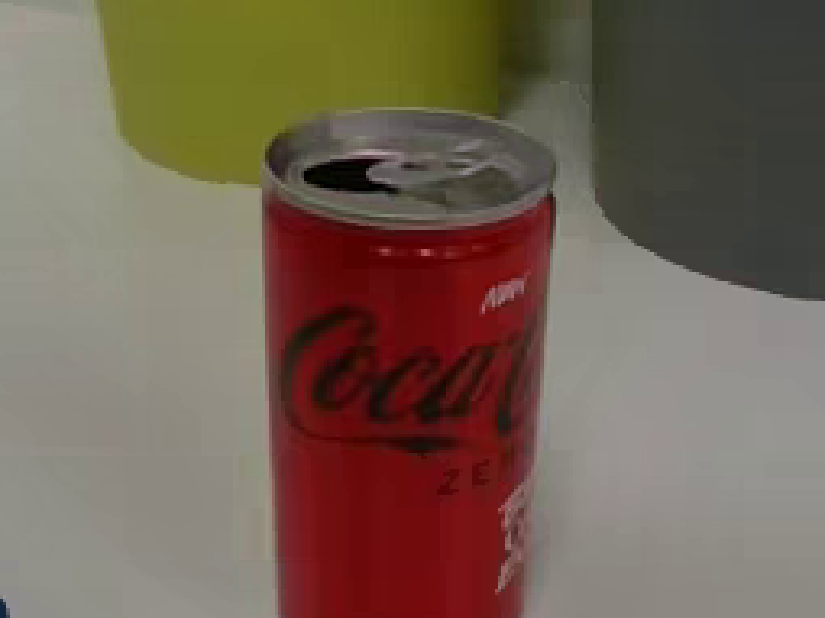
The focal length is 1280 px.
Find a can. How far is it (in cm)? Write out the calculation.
Location: (409, 396)
Opposite edges: (270, 397), (538, 397)
Size in pixels = 538 - 270 = 268 px
Real size ≈ 4.9 cm
Distance = focal length * real size / size in pixels = 1280 * 4.9 / 268 = 23.4 cm
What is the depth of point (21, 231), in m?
0.43
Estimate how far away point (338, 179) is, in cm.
22.3
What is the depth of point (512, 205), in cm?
21.3
